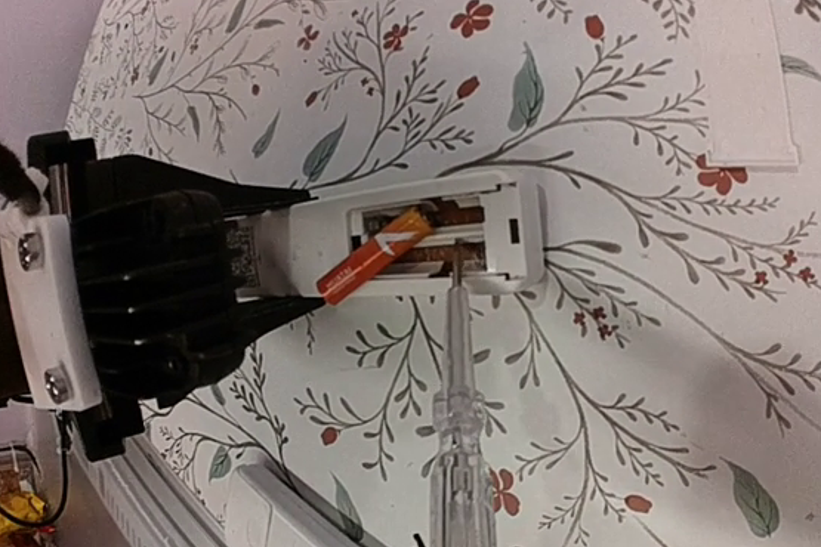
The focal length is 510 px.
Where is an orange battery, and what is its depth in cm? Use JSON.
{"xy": [409, 228], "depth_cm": 15.2}
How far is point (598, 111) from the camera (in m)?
0.14
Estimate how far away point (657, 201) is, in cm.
13.5
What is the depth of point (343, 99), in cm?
19.7
